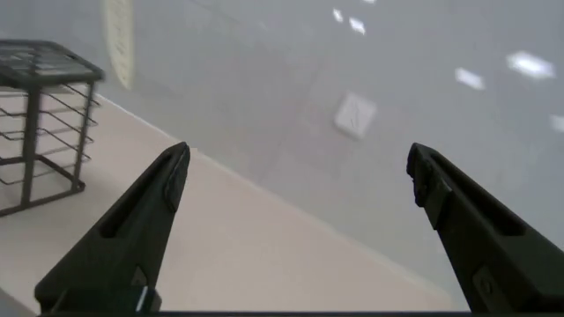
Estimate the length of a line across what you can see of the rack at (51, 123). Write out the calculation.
Actual span: about 23.8 cm
Edges: (51, 42), (51, 201)
Span in pixels = 201 - 42 = 159 px
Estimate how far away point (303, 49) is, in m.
0.749
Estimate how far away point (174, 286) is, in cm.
40.9
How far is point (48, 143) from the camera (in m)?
0.555
